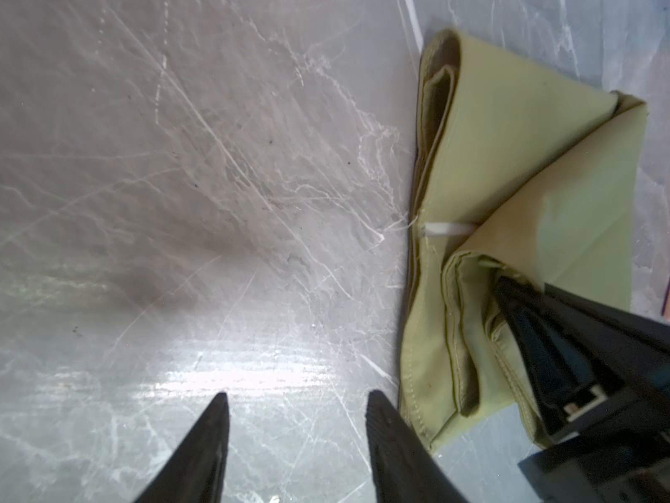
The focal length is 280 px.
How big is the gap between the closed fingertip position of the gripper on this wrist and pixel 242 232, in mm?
70

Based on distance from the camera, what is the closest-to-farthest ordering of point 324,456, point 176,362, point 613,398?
point 176,362, point 613,398, point 324,456

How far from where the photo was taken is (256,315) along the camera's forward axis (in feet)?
0.436

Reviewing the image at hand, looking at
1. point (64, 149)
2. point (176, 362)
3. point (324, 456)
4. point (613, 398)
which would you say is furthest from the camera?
point (324, 456)

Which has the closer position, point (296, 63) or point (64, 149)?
point (64, 149)

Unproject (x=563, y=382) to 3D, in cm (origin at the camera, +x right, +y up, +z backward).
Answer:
(12.0, -6.5, -16.7)

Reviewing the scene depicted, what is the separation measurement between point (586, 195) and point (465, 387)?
0.145 metres

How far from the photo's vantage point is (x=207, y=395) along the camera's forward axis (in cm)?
12.7

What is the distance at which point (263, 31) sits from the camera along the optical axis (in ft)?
0.371

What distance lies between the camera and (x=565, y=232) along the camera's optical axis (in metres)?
0.205

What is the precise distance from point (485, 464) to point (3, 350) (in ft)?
1.091

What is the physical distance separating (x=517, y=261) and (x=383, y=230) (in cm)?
8.1

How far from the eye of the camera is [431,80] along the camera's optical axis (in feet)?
0.515

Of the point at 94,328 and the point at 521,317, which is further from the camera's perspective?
the point at 521,317

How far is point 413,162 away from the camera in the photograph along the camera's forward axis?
6.51 inches

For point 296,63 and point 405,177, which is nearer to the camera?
point 296,63

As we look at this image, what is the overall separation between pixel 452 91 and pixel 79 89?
0.166 metres

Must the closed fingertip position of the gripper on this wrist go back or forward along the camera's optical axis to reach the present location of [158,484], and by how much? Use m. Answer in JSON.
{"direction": "back", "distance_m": 0.040}

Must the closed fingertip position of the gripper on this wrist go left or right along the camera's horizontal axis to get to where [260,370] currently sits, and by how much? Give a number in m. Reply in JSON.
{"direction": "left", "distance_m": 0.026}

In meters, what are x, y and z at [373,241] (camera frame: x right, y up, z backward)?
(0.020, 0.005, -0.160)

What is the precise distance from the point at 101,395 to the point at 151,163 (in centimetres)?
9.0

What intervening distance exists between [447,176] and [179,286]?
0.153 meters

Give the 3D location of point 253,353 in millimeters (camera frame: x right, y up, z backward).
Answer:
(-41, -47, -135)

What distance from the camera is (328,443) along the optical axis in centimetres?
17.0

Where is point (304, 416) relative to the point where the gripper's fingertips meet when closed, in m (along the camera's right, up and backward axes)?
(-0.006, -0.037, -0.062)

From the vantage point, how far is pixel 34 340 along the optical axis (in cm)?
9.1

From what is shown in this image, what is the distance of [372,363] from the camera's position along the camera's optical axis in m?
0.176
